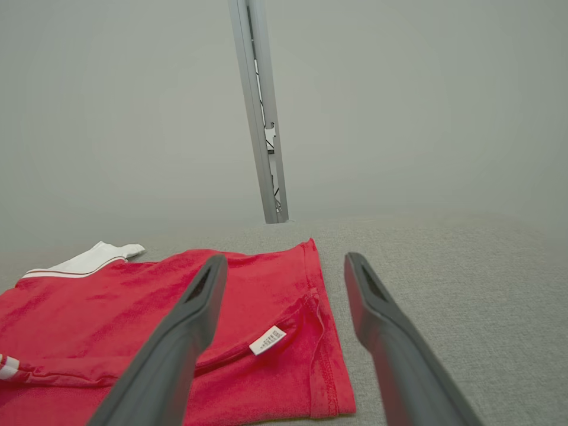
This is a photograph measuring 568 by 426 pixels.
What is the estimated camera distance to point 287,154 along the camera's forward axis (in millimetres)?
758

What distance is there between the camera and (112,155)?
2.516 ft

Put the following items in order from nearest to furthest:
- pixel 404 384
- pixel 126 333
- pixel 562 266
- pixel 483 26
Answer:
pixel 404 384 < pixel 126 333 < pixel 562 266 < pixel 483 26

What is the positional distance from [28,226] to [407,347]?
1.130 metres

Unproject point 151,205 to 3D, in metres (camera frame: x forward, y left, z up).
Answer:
(0.814, 0.373, 0.022)

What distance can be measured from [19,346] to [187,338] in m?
0.321

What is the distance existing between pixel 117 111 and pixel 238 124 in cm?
30.0

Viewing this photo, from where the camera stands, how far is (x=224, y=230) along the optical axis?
1.629 feet

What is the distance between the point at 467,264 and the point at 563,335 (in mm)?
114

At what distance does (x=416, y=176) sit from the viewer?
2.495ft

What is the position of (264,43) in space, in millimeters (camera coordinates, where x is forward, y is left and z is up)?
(670, 44, 373)

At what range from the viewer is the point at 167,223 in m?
0.832

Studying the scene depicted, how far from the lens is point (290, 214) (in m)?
0.820

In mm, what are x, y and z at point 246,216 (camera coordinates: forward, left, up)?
(818, 108, -11)

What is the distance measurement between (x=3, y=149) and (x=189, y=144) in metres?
0.519

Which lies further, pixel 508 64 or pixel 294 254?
pixel 508 64

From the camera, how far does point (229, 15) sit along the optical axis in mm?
646

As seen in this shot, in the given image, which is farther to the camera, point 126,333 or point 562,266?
point 562,266

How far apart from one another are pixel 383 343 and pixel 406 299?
0.237 metres

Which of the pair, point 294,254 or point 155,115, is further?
point 155,115

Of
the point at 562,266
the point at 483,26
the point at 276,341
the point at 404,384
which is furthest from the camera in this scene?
the point at 483,26

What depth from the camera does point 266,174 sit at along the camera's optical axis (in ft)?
2.544

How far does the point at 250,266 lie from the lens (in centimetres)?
34.6
